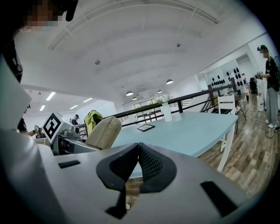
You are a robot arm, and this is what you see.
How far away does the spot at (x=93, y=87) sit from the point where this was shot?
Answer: It's about 2.93 meters away.
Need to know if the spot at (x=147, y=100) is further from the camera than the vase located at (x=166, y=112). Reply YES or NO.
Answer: YES
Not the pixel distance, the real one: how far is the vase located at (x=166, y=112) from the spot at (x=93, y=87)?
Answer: approx 3.70 meters
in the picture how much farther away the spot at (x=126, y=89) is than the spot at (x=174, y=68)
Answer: The spot at (x=126, y=89) is farther by 1.36 meters.
